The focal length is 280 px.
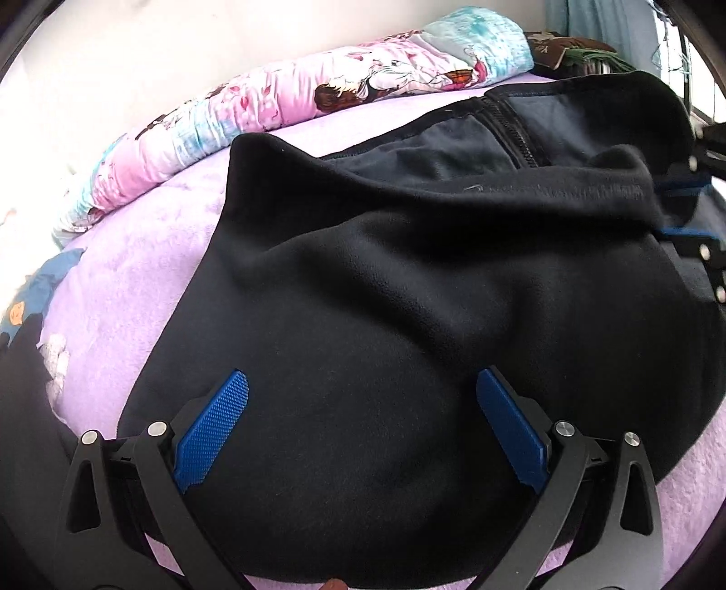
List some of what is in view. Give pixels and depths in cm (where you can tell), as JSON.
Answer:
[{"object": "large black fleece jacket", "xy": [408, 295], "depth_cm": 14.0}, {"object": "purple blanket", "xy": [135, 272], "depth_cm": 34.9}, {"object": "blue cloth", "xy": [36, 290]}]

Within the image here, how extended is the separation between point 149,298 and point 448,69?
883mm

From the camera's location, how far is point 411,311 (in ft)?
0.450

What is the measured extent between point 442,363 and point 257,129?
2.588 feet

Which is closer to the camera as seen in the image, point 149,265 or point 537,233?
point 537,233

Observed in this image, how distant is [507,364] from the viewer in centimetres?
11.2

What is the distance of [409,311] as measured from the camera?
5.41 inches

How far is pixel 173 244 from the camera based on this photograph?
367 mm

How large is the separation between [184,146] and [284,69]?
353mm

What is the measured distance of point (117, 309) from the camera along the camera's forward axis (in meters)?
0.294

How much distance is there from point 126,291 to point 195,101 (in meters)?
0.637

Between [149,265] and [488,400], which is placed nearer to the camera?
[488,400]

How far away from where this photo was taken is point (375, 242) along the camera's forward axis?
0.519 feet

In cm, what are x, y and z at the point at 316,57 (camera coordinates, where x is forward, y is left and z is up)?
(57.2, 12.4, 68.1)

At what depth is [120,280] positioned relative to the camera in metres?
0.350

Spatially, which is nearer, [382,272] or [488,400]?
[488,400]

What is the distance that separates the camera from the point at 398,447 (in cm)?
10.9

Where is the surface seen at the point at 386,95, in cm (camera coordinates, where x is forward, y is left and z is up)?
(62.1, -7.1, 55.7)
